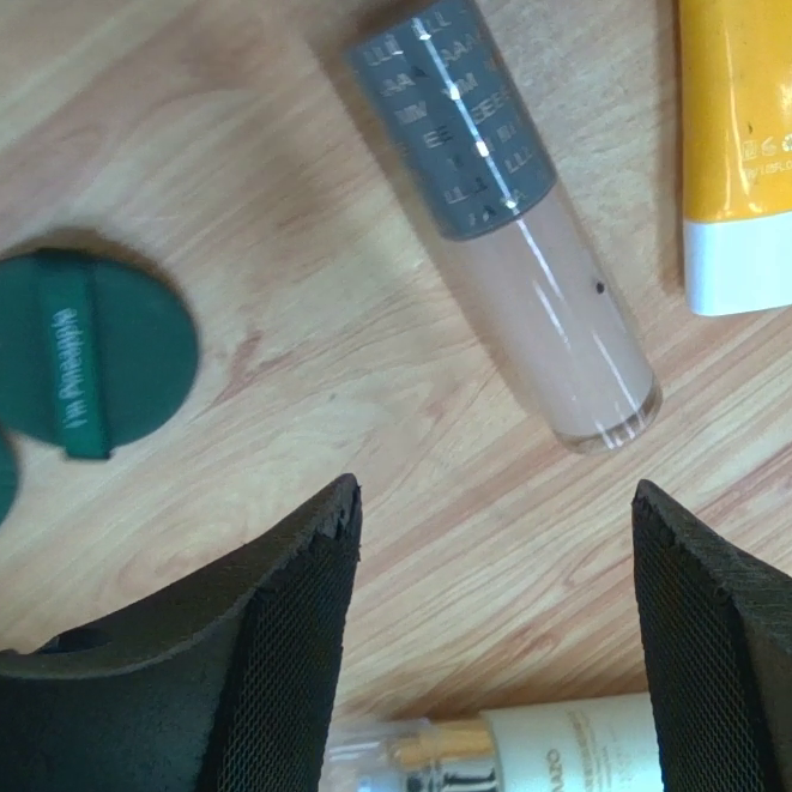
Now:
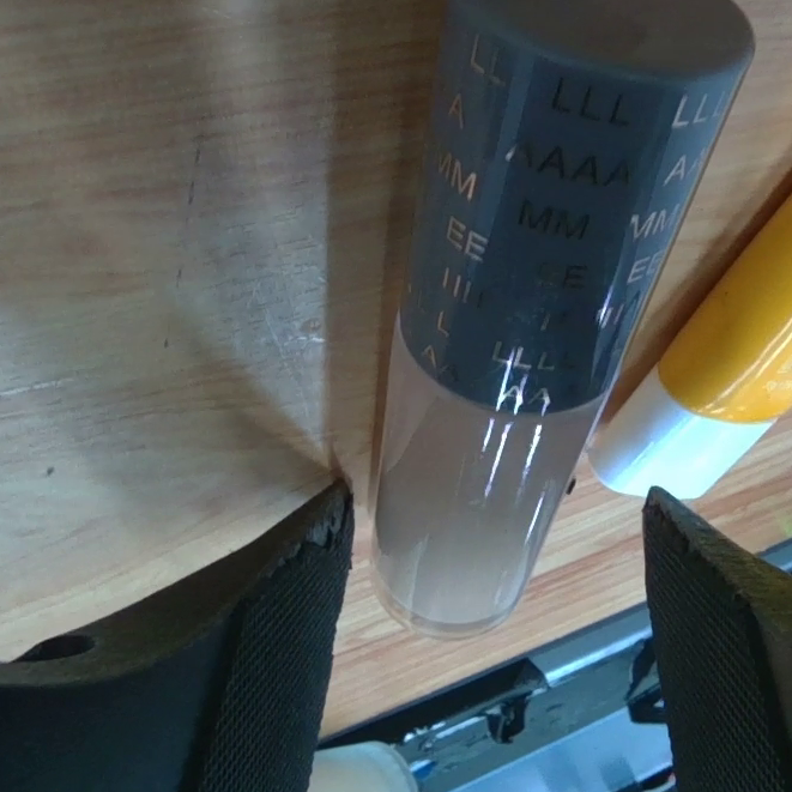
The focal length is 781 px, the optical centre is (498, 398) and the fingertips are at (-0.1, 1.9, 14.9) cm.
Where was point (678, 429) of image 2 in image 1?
[712, 240]
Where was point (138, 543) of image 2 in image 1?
[404, 448]
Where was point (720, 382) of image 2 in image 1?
[717, 191]
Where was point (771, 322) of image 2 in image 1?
[716, 132]
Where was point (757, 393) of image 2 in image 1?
[746, 184]
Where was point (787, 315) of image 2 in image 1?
[721, 118]
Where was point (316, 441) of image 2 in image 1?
[473, 345]
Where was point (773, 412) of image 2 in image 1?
out of view
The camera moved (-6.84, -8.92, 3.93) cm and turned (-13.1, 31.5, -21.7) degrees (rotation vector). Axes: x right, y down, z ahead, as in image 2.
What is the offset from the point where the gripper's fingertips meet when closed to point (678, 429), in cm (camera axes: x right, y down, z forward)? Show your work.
In image 1: (712, 240)
Lens distortion: small
Corrected for the turn = (712, 240) rotated by (13.1, -31.5, 21.7) degrees = (363, 60)
Parallax in y = 60 - 429 = -369 px
Pixels from centre = 60 - 398 = -338 px
Depth = (focal length * move down - pixels from centre * move ahead) / parallax = (781 * (-8.92) - (-338) * 3.93) / (-369) = (-6966.52 - (-1328.34)) / (-369) = -5638.18 / (-369) = 15.3 cm
Right of the camera = (x - centre x) * depth / focal length = (678 - 498) * 15.3 / 781 = 3.5 cm
Down from the camera = (y - centre y) * depth / focal length = (429 - 398) * 15.3 / 781 = 0.6 cm
Offset = (right, down, depth) - fingertips = (3.5, 0.6, 15.3) - (-0.1, 1.9, 14.9) = (3.6, -1.3, 0.4) cm
Is that point where the fingertips would close? maybe
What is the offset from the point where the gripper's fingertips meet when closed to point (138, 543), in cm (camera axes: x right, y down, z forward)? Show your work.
In image 1: (404, 448)
Lens distortion: small
Corrected for the turn = (404, 448) rotated by (13.1, -31.5, 21.7) degrees = (-94, 108)
Parallax in y = 108 - 543 = -435 px
Pixels from centre = 108 - 398 = -290 px
Depth = (focal length * move down - pixels from centre * move ahead) / parallax = (781 * (-8.92) - (-290) * 3.93) / (-435) = (-6966.52 - (-1139.7)) / (-435) = -5826.82 / (-435) = 13.4 cm
Right of the camera = (x - centre x) * depth / focal length = (138 - 498) * 13.4 / 781 = -6.2 cm
Down from the camera = (y - centre y) * depth / focal length = (543 - 398) * 13.4 / 781 = 2.5 cm
Offset = (right, down, depth) - fingertips = (-6.2, 2.5, 13.4) - (-0.1, 1.9, 14.9) = (-6.1, 0.6, -1.5) cm
Is that point where the fingertips would close? no
